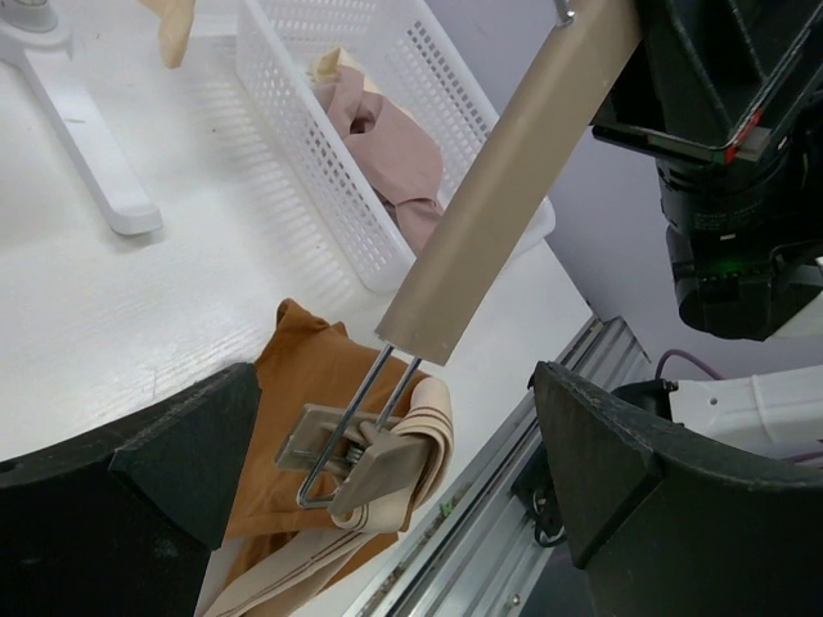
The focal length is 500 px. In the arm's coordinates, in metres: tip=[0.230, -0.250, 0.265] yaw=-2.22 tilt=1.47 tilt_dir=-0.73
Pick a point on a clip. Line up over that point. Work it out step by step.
Clip: at (379, 463)
Where the gripper would land: (395, 370)
Gap right in the picture ≈ 0.005 m (measured parallel to the ground, though from here the point appears left of the landing spot)
Gap up in the picture ≈ -0.024 m
Picture right, in the arm's axes = (cos(yaw), sin(yaw)) = (cos(-2.22), sin(-2.22)) = (-0.605, -0.797)
Picture up, in the arm's axes = (-sin(yaw), cos(yaw)) = (0.797, -0.605)
Move = gap right × picture right + gap up × picture up = 0.005 × (-0.605, -0.797) + (-0.024) × (0.797, -0.605) = (-0.022, 0.011) m
Target = tip + move = (0.230, -0.250) + (-0.022, 0.011) = (0.208, -0.239) m
Distance to move = √((-0.022)² + 0.011²) = 0.025 m
Lined up to begin with (within 0.02 m)? 0.025 ≥ 0.02, so no
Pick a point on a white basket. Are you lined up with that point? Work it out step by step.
White basket: at (322, 167)
Where the gripper would land: (395, 370)
Gap right in the picture ≈ 0.043 m (measured parallel to the ground, though from here the point appears left of the landing spot)
Gap up in the picture ≈ 0.280 m
Picture right, in the arm's axes = (cos(yaw), sin(yaw)) = (cos(-2.22), sin(-2.22)) = (-0.605, -0.797)
Picture up, in the arm's axes = (-sin(yaw), cos(yaw)) = (0.797, -0.605)
Move = gap right × picture right + gap up × picture up = 0.043 × (-0.605, -0.797) + 0.280 × (0.797, -0.605) = (0.197, -0.204) m
Target = tip + move = (0.230, -0.250) + (0.197, -0.204) = (0.427, -0.454) m
Distance to move = √(0.197² + (-0.204)²) = 0.284 m
Lined up (within 0.02 m)? 0.284 ≥ 0.02, so no
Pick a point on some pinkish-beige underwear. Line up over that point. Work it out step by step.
Pinkish-beige underwear: at (386, 142)
Where the gripper would land: (395, 370)
Gap right in the picture ≈ 0.104 m
Gap up in the picture ≈ 0.351 m
Picture right, in the arm's axes = (cos(yaw), sin(yaw)) = (cos(-2.22), sin(-2.22)) = (-0.605, -0.797)
Picture up, in the arm's axes = (-sin(yaw), cos(yaw)) = (0.797, -0.605)
Move = gap right × picture right + gap up × picture up = 0.104 × (-0.605, -0.797) + 0.351 × (0.797, -0.605) = (0.217, -0.295) m
Target = tip + move = (0.230, -0.250) + (0.217, -0.295) = (0.447, -0.545) m
Distance to move = √(0.217² + (-0.295)²) = 0.366 m
Lined up to begin with (within 0.02 m)? 0.366 ≥ 0.02, so no
